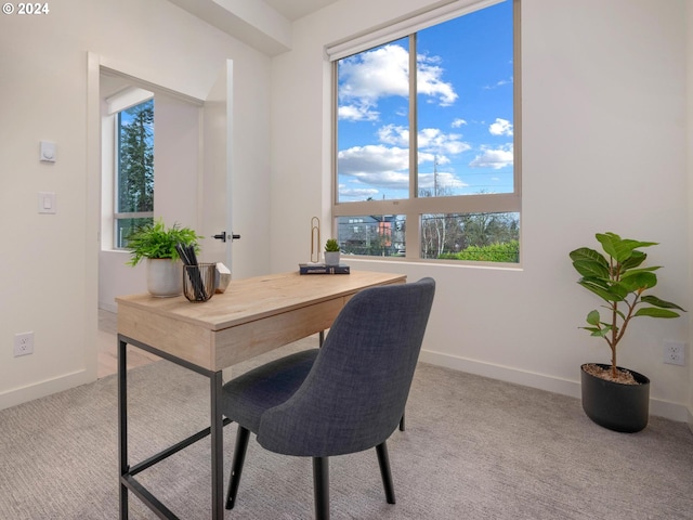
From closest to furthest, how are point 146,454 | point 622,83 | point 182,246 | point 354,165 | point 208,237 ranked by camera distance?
point 182,246 < point 146,454 < point 622,83 < point 208,237 < point 354,165

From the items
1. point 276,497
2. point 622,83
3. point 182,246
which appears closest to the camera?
point 182,246

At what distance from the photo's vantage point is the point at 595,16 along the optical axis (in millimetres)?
2033

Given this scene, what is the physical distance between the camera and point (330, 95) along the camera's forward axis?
10.6 feet

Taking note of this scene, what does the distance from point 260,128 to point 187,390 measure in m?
2.41

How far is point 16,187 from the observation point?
6.39ft

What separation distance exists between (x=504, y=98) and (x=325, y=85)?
154cm

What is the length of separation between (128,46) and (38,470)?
8.33 feet

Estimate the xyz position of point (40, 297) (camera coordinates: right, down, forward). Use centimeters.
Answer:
(-180, 22, 206)

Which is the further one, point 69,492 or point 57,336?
point 57,336

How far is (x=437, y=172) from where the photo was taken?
2.77 metres

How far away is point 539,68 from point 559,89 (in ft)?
0.62

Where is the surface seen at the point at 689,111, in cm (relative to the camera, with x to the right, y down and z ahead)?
(175, -76, 179)

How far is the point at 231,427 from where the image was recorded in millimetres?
1781

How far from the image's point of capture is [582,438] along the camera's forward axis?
66.4 inches

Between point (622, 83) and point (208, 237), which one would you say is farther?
point (208, 237)

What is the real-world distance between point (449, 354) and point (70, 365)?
2.51 meters

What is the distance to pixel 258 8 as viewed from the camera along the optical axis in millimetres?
2975

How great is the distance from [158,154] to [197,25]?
1.43m

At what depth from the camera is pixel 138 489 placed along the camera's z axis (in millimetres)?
1091

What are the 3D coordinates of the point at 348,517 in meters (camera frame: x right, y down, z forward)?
(0.01, 0.88, 1.20)

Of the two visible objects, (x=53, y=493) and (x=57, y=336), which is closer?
(x=53, y=493)

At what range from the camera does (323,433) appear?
0.87 m
